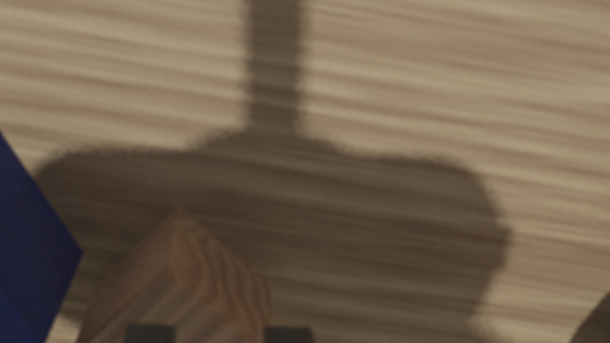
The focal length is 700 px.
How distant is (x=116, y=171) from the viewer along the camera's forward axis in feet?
0.608

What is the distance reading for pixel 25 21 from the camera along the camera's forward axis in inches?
6.61

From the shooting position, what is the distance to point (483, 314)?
212 millimetres

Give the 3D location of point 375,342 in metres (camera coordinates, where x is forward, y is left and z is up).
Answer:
(0.213, -0.021, -0.052)

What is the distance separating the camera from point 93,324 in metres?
0.172

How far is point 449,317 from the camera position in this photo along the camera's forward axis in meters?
0.212

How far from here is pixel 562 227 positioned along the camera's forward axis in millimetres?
203

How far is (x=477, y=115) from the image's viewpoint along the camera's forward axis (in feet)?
0.615

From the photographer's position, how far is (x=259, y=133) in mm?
184

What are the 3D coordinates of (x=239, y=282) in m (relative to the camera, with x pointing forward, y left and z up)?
(0.187, 0.018, -0.030)
